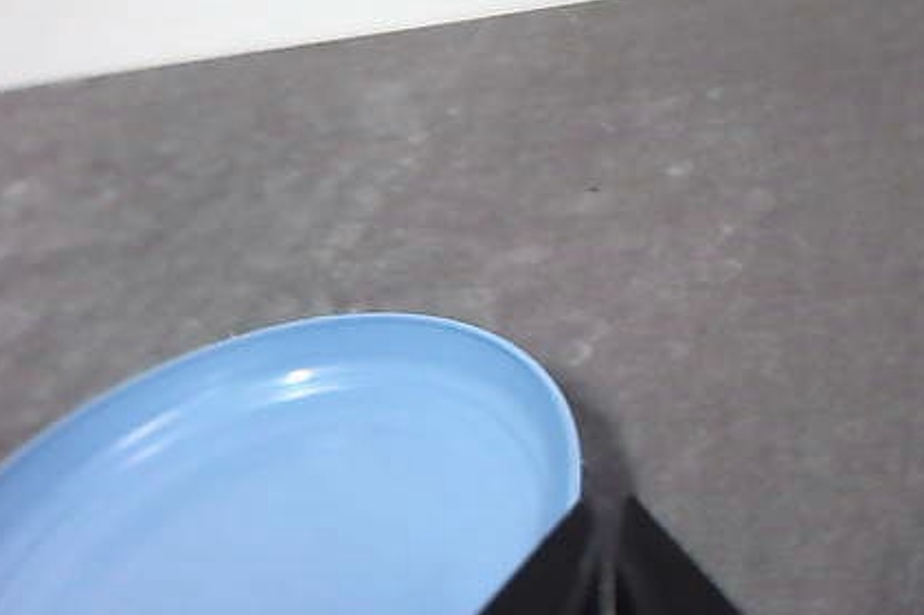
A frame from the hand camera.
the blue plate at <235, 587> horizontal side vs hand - left
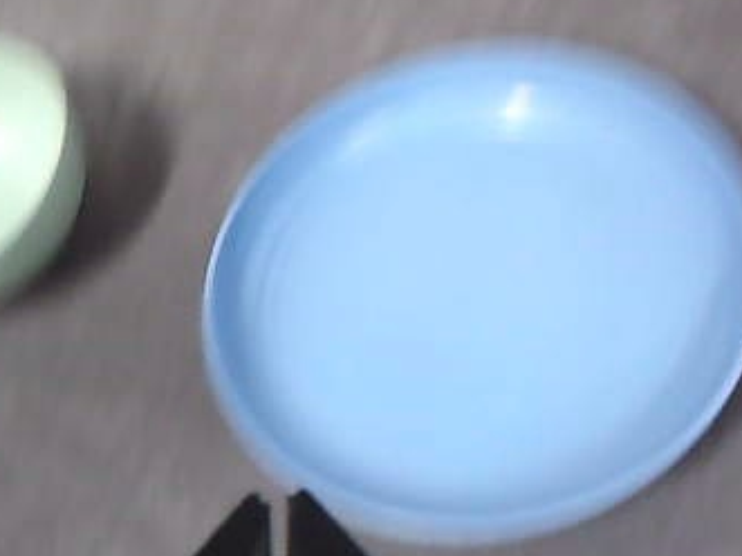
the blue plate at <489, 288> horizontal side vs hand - right
